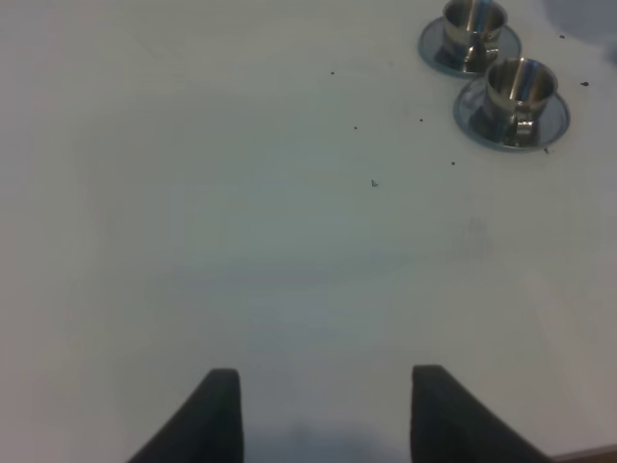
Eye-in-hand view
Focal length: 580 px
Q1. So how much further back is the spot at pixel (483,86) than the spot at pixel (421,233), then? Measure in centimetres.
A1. The gap is 9.6 cm.

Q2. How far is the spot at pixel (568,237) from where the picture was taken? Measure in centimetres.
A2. Maybe 45.9 cm.

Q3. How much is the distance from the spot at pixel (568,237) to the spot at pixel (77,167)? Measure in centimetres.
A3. I get 41.5 cm.

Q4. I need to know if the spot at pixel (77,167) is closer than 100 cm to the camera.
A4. Yes.

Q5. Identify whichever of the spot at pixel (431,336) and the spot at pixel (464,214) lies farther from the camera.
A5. The spot at pixel (464,214), by depth.

